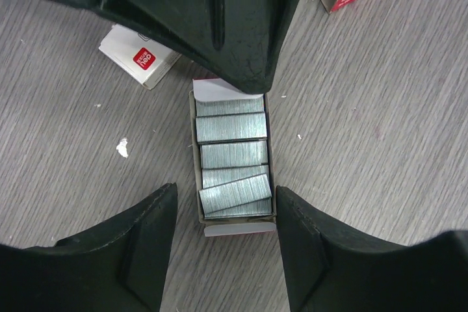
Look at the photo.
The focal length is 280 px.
Estimate how much forward motion is left before the fingertips draw even with the box at (141,55). 44 millimeters
Looking at the image, does the box at (141,55) sit to the right of the end effector? Yes or no? no
